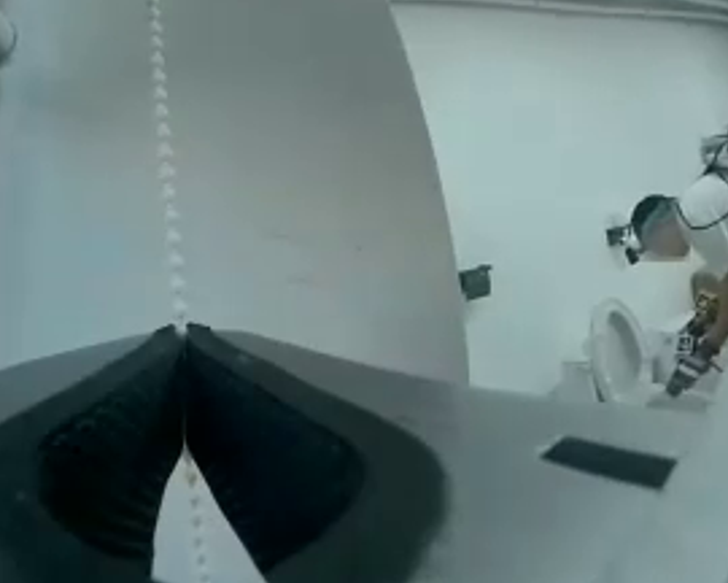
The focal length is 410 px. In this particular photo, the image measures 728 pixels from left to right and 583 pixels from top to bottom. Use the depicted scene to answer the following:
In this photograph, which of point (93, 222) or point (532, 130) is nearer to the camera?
point (93, 222)

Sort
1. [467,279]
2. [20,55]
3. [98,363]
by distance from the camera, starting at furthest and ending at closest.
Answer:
[467,279]
[20,55]
[98,363]

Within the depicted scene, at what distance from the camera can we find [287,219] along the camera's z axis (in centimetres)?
17.2

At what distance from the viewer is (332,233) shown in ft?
0.588

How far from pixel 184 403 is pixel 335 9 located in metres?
0.189

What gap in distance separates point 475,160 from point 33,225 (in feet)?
6.831

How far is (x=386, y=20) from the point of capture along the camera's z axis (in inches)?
7.44

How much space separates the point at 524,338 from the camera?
2131mm

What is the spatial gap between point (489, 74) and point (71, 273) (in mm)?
2348

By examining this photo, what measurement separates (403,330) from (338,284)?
0.035 m

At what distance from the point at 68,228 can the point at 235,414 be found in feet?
0.366

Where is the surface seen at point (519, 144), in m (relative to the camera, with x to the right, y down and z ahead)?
(0.821, -0.680, 2.122)

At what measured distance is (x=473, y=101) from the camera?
2.015 m

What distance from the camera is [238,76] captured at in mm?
161

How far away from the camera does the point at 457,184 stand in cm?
196.5

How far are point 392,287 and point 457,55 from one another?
219.5cm

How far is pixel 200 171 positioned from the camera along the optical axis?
0.157m

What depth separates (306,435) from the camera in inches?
3.26

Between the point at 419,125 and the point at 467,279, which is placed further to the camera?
the point at 467,279

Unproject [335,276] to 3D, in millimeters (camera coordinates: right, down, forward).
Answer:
(-12, -6, 181)

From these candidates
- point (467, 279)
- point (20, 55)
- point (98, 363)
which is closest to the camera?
point (98, 363)

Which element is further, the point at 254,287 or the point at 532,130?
the point at 532,130

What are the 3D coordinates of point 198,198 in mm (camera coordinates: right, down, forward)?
(-66, -36, 157)
